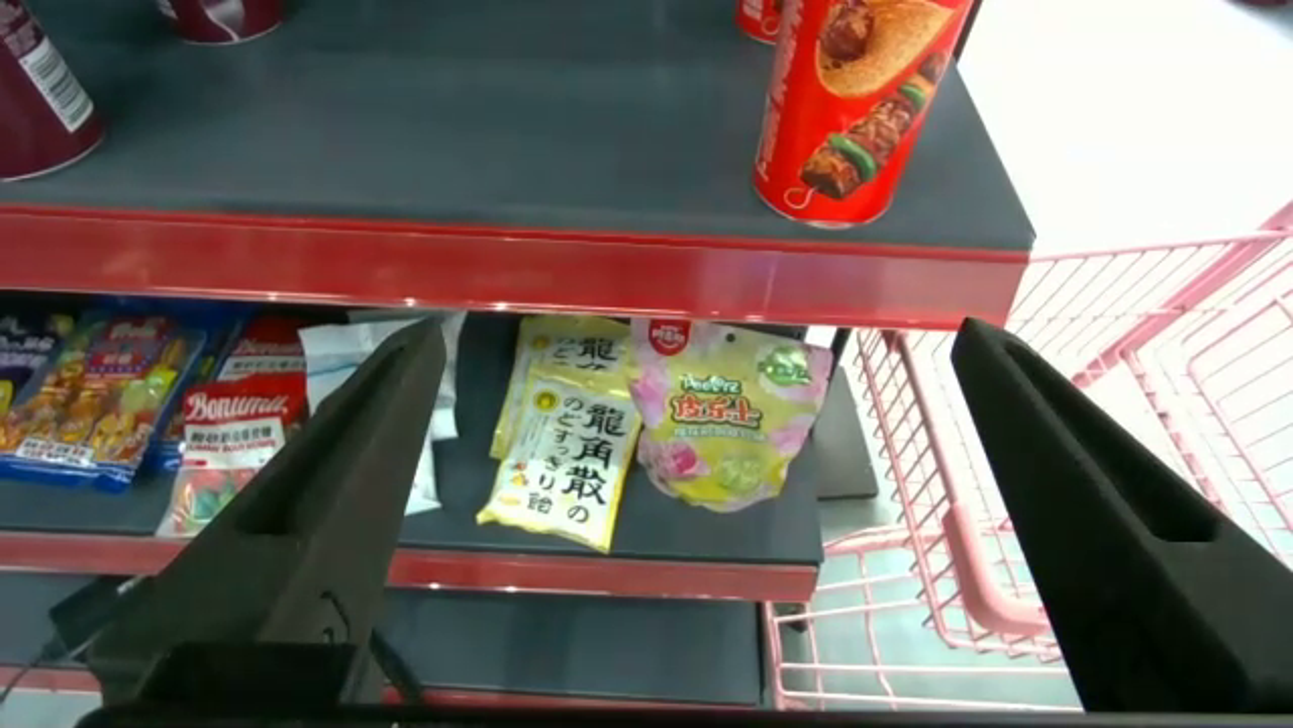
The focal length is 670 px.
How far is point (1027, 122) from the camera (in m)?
2.014
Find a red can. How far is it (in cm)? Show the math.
Location: (849, 102)
Endpoints: (773, 94), (925, 118)
Size in the image = sqrt((925 - 773)**2 + (118 - 94)**2) = 154 px
Real size ~ 6.0 cm
Distance from the camera = focal length * real size / size in the image = 670 * 6.0 / 154 = 26.1 cm
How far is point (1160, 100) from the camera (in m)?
2.111
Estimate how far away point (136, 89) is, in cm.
35.7
